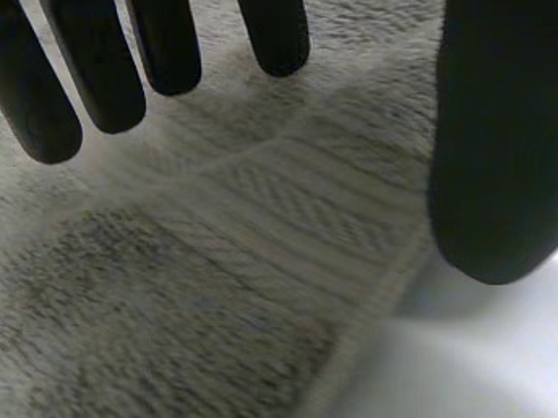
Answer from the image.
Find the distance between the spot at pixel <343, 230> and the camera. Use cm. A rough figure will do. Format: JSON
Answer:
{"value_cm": 13}
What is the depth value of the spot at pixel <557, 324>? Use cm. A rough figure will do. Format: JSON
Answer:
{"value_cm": 11}
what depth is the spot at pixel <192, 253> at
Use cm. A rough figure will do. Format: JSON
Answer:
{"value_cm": 14}
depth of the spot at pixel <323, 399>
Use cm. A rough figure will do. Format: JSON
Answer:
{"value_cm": 11}
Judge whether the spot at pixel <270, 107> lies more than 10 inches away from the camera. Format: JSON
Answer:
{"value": false}
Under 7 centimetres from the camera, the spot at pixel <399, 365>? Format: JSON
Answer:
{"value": false}
